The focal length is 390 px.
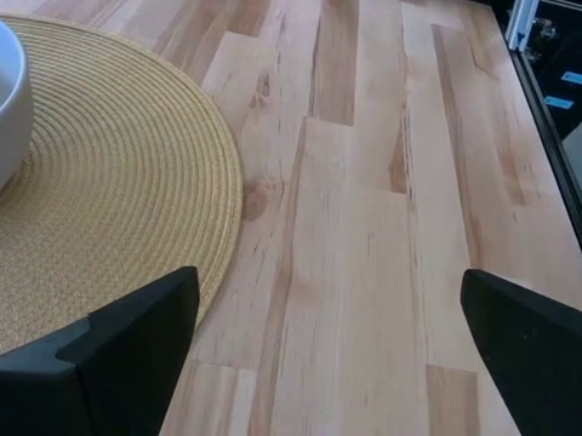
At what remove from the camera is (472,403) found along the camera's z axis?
213 millimetres

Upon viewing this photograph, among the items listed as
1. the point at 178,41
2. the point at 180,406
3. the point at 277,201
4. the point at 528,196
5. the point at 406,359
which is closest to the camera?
the point at 180,406

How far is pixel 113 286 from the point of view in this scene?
0.221 m

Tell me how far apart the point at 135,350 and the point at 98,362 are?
0.035 ft

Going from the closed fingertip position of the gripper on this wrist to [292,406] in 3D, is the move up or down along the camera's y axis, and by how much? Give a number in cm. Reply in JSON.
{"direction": "down", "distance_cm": 7.6}

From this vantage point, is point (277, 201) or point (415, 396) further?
point (277, 201)

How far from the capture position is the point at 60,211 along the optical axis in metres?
0.243

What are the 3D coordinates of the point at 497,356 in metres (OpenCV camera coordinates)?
(0.048, 0.032, 0.089)

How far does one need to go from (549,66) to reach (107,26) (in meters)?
0.584

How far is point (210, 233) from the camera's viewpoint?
9.85 inches

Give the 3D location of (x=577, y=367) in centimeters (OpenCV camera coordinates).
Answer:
(5.0, 2.6, 6.7)

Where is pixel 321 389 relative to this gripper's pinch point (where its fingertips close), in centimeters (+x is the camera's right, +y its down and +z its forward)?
(0.3, 7.1, 9.8)

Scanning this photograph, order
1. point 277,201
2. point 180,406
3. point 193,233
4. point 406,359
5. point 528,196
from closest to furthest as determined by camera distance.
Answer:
point 180,406 < point 406,359 < point 193,233 < point 277,201 < point 528,196

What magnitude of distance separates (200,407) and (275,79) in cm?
27.6

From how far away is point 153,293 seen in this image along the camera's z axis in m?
0.086

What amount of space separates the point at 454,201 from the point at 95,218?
255 millimetres

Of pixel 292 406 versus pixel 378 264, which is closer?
pixel 292 406

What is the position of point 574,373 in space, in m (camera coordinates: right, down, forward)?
(0.051, 0.028, 0.067)

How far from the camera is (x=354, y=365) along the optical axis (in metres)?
0.216

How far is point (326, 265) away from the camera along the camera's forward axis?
0.251 metres

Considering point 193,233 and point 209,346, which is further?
point 193,233

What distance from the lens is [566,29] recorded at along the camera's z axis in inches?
20.87

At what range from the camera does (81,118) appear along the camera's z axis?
0.956 feet

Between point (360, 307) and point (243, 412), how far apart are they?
9.0 cm

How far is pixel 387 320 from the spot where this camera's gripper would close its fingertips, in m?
0.140

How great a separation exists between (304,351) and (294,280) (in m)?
0.044

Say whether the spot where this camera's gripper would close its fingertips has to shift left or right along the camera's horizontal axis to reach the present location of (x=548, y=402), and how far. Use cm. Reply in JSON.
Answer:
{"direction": "right", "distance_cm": 3.7}
